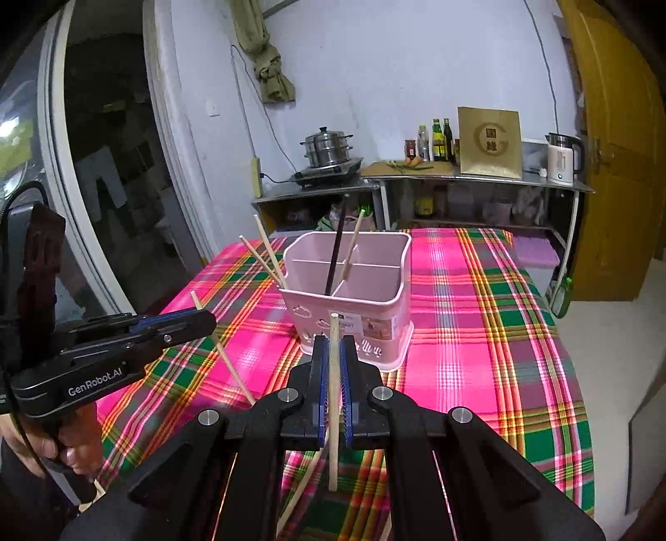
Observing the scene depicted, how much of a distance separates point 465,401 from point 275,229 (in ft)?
4.867

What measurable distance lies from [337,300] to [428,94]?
147.9cm

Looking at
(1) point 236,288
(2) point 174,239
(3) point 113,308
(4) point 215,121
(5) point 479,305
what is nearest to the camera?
(5) point 479,305

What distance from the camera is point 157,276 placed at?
242.0cm

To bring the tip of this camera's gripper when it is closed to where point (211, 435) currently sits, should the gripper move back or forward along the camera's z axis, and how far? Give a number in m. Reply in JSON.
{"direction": "back", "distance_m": 0.072}

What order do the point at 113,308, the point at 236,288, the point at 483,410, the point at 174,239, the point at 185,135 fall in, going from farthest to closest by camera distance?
the point at 174,239, the point at 185,135, the point at 113,308, the point at 236,288, the point at 483,410

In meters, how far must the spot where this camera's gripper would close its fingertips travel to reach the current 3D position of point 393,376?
0.192

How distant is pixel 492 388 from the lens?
0.233m

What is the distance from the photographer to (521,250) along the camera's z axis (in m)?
1.070

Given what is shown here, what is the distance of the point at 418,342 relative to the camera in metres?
0.323

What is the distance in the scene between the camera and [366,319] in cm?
26.2

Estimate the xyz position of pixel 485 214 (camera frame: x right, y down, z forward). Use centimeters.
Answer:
(89.1, -37.7, 125.1)

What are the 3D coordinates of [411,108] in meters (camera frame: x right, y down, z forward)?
(0.464, -0.995, 1.197)

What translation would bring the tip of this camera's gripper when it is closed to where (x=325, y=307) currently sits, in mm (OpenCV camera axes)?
(-7, -6, 149)

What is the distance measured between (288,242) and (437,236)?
38.4 cm

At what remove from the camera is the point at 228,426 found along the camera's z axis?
6.5cm

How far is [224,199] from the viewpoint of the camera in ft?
3.960

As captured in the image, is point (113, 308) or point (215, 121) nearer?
point (113, 308)

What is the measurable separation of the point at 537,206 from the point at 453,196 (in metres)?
0.537

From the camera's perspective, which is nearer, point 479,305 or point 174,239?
point 479,305

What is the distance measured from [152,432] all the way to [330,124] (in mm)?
1707

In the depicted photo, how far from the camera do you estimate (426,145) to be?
4.170ft

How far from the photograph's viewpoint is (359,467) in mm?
202

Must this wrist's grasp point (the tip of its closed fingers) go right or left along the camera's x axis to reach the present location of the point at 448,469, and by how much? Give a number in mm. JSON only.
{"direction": "right", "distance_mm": 33}

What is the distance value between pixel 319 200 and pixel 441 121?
0.879 m

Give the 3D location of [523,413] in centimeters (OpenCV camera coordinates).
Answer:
(20.9, 14.6, 19.2)

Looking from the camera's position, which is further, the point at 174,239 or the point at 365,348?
the point at 174,239
